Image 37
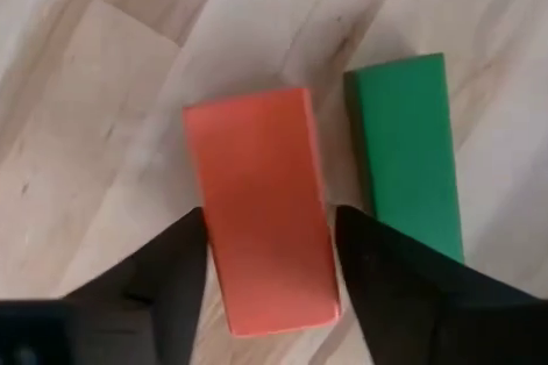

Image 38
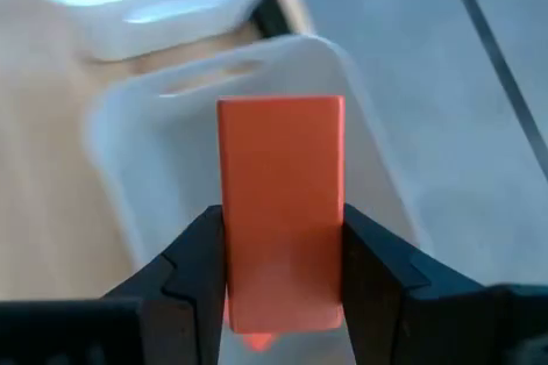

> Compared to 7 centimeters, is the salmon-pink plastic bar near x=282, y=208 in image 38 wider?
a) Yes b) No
b
